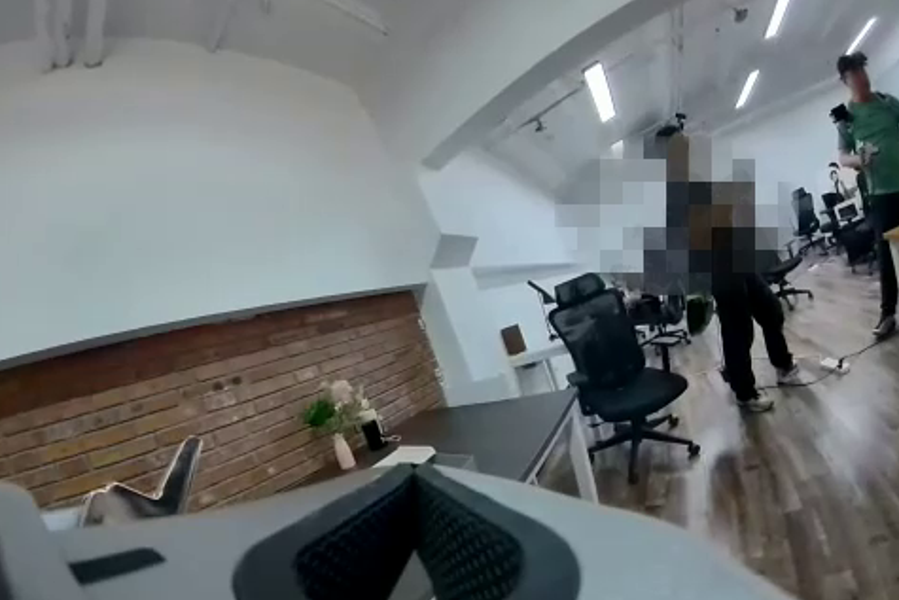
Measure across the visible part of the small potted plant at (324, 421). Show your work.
Actual span ≈ 18.8 cm
Edges: (304, 418), (355, 426)
Span in pixels = √((355 − 304)² + (426 − 418)²) = 52 px
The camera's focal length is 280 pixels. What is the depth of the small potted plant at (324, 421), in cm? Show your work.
Distance = focal length × actual span / span in pixels = 280 × 18.8 / 52 = 101.2 cm
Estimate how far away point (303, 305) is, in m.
1.242
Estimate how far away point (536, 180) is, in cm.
433.5
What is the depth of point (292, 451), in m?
1.012
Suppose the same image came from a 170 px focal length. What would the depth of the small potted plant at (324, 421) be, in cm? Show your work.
Distance = focal length × actual span / span in pixels = 170 × 18.8 / 52 = 61.5 cm
